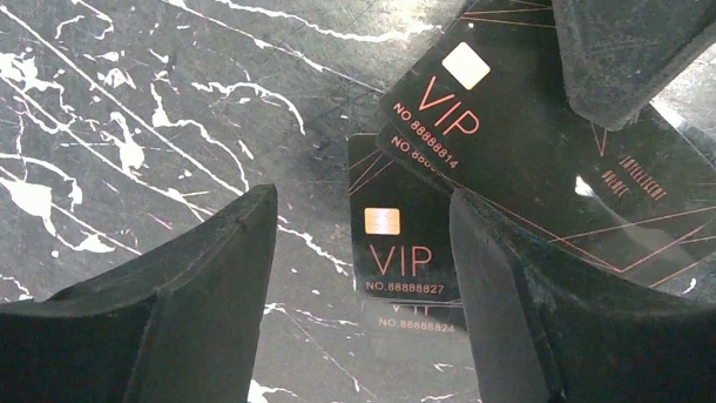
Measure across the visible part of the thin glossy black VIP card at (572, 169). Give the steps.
True span ~ 9.7 cm
Endpoints: (444, 35), (672, 275)
Span in pixels = sqrt((672 - 444)**2 + (275 - 35)**2) = 331 px
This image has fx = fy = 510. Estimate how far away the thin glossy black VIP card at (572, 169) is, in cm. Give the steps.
Depth = focal length * true span / span in pixels = 510 * 9.7 / 331 = 14.9 cm
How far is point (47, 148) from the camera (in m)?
0.183
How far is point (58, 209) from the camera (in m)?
0.188
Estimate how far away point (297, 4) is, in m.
0.153
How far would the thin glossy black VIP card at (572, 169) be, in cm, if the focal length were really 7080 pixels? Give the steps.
Depth = focal length * true span / span in pixels = 7080 * 9.7 / 331 = 207.5 cm
